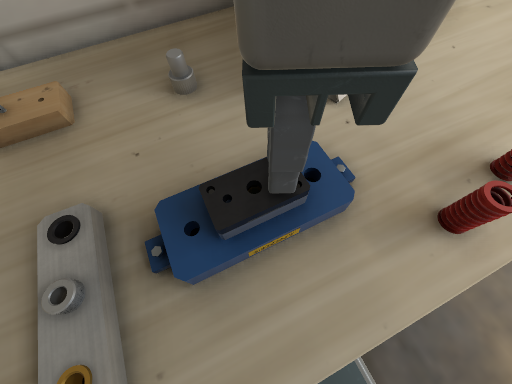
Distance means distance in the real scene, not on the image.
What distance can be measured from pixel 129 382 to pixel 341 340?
0.636 feet

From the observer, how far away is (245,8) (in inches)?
1.90

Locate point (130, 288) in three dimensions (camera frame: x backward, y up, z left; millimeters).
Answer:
(-241, -100, 131)

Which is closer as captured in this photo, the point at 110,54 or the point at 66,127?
the point at 66,127

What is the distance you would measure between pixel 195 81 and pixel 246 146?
0.151 metres

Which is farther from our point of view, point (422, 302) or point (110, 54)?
point (110, 54)

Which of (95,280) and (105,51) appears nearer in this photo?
(95,280)

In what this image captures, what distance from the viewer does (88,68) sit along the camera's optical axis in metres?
0.413

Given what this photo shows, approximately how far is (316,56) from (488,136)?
40.3 centimetres

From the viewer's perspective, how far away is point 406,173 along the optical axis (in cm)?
29.4

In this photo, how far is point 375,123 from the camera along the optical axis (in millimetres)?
77

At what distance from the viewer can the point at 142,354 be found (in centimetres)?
21.4

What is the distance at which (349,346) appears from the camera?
0.697 feet

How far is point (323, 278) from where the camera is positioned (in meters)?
0.240

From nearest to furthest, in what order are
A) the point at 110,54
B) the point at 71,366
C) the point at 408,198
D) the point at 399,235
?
the point at 71,366
the point at 399,235
the point at 408,198
the point at 110,54

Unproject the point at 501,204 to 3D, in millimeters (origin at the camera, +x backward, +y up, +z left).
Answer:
(-220, -12, -233)

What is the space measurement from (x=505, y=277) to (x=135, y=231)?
149.2cm

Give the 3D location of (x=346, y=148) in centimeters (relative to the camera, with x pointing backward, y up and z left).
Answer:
(-31.5, 5.9, -12.3)

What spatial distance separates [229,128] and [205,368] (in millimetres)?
283

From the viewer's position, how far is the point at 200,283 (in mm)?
241

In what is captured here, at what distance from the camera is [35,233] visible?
0.272 meters

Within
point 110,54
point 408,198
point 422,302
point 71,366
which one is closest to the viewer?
point 71,366

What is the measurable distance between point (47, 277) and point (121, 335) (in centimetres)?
9.3
